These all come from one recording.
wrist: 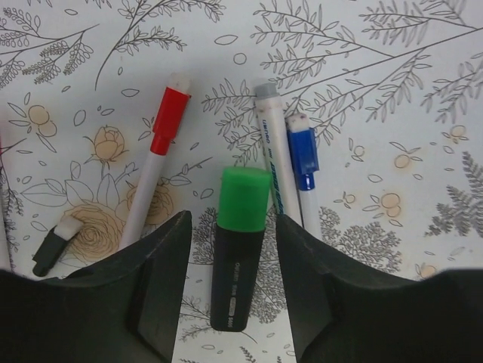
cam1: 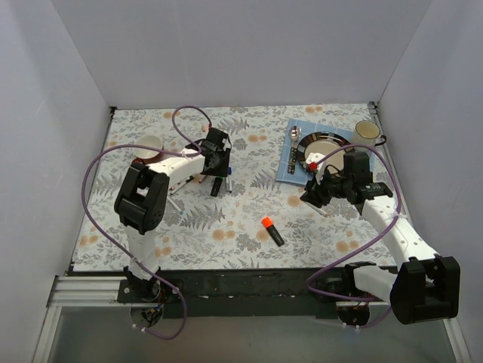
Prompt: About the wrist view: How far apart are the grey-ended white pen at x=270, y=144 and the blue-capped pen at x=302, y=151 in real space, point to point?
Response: roughly 17 millimeters

